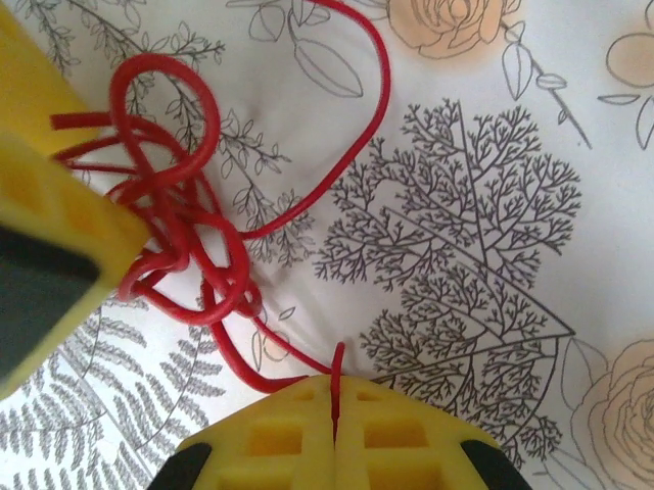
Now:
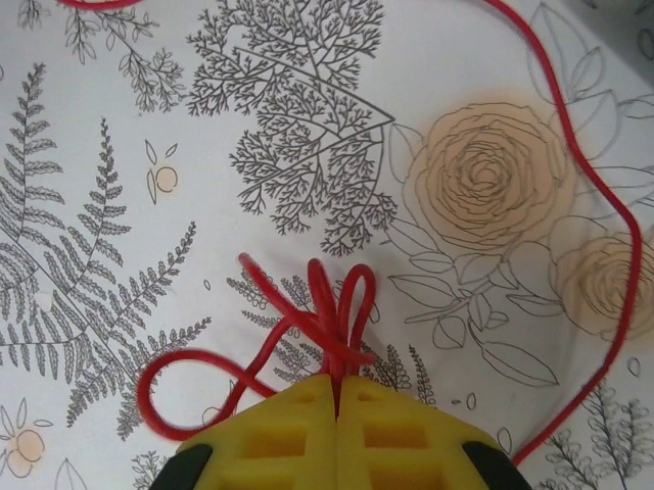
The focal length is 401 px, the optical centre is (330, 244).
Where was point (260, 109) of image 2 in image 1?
[406, 288]
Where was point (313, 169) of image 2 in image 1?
[463, 372]
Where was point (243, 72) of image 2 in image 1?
[391, 240]
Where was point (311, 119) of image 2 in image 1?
[469, 313]
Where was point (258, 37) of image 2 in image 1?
[415, 200]
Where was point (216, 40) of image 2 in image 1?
[361, 193]
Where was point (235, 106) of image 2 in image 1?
[375, 278]
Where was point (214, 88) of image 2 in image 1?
[351, 250]
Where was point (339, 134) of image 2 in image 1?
[502, 337]
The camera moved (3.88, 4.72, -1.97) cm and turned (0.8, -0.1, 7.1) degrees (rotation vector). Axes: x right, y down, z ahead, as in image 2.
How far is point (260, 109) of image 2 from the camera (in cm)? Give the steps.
Match in image 1: (406, 288)
Lens distortion: small
Corrected for the turn = (406, 288) rotated by (-0.8, 0.1, -7.1) degrees = (412, 284)
Parallax in y = 284 - 109 = 175 px
Pixels from centre = 284 - 244 = 40 px
Depth = (focal length × move down - pixels from centre × move ahead) / parallax = (401 × 4.72 - 40 × (-1.97)) / 175 = (1892.72 - (-78.8)) / 175 = 1971.52 / 175 = 11.3 cm
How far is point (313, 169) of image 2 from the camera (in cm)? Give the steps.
Match in image 1: (463, 372)
Lens distortion: small
Corrected for the turn = (463, 372) rotated by (-0.8, 0.1, -7.1) degrees = (480, 361)
Parallax in y = 361 - 169 = 192 px
Pixels from centre = 361 - 244 = 117 px
Depth = (focal length × move down - pixels from centre × move ahead) / parallax = (401 × 4.72 - 117 × (-1.97)) / 192 = (1892.72 - (-230.49)) / 192 = 2123.21 / 192 = 11.1 cm
